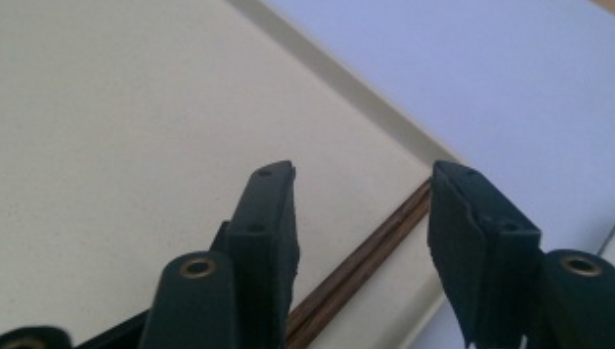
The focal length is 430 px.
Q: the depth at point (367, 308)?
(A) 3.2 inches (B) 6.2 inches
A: (B) 6.2 inches
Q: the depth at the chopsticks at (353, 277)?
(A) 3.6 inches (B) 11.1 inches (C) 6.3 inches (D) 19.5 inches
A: (C) 6.3 inches
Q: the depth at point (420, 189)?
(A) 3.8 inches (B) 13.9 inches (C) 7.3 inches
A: (C) 7.3 inches
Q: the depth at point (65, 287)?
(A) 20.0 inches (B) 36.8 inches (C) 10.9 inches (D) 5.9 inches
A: (D) 5.9 inches
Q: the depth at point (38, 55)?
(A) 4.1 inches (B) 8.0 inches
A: (B) 8.0 inches
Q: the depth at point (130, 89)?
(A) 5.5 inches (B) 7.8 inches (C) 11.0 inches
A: (B) 7.8 inches
